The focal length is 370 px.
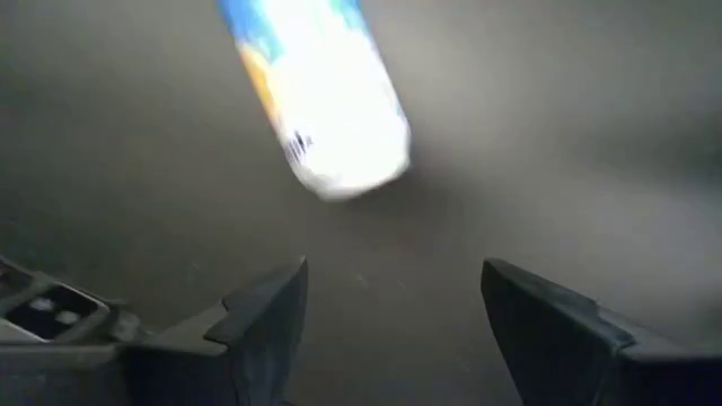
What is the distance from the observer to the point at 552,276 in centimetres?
24.0

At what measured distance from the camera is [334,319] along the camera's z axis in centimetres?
25.3

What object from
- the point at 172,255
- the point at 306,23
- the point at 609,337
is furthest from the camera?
the point at 172,255

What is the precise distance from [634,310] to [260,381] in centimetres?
26.9

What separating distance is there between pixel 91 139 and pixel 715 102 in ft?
1.272

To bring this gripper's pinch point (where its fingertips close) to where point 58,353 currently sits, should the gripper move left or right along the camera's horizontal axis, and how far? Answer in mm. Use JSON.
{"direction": "left", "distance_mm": 39}

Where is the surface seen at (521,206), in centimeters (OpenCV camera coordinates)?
(10.3, 0.1, 23.2)

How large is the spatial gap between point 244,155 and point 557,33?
20.3 cm

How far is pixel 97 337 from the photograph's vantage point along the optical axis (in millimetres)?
244

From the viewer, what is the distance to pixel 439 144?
0.745 feet

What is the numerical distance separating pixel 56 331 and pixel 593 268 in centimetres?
34.3

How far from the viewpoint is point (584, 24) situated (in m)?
0.210

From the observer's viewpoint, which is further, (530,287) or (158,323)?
(158,323)

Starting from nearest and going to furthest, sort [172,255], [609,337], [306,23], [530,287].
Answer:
[609,337], [530,287], [306,23], [172,255]

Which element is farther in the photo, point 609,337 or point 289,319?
point 289,319

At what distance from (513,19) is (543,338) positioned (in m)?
0.199

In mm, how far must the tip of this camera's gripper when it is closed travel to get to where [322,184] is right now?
77

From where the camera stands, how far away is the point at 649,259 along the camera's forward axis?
234 millimetres

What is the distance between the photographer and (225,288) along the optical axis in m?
0.252

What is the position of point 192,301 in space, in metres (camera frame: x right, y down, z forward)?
(-0.117, 0.068, 0.255)

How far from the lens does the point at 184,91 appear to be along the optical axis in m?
0.228

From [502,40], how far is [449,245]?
129 mm

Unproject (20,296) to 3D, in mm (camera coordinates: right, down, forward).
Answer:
(-218, 59, 233)

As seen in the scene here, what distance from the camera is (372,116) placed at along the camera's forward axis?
165mm

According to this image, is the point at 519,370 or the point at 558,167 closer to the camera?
the point at 519,370

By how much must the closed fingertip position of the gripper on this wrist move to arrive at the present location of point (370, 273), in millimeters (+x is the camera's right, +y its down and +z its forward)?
(-3, 28, 136)

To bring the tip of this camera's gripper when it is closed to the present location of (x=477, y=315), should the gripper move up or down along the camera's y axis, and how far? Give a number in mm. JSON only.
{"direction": "down", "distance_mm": 56}
